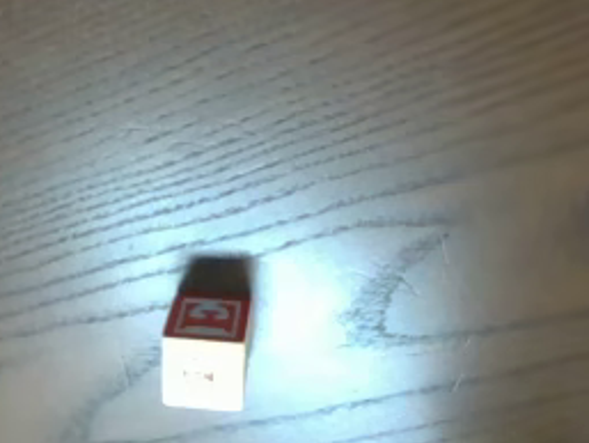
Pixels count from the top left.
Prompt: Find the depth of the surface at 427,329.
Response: 29.8cm

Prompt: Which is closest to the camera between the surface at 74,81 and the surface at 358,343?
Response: the surface at 74,81

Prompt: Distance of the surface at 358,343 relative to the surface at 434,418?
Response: 5.0cm

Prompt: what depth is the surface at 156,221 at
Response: 28.1cm

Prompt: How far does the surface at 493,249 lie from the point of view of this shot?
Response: 28.1cm

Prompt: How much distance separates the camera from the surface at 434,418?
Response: 31.8cm

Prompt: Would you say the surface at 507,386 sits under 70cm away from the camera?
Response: yes

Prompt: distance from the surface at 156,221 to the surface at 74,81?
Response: 6.0cm

